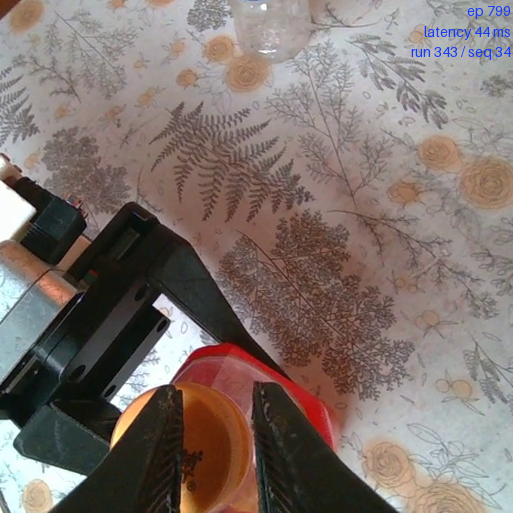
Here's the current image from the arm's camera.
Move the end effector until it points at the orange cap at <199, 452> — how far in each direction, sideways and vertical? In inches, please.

left by 0.2; down by 0.3

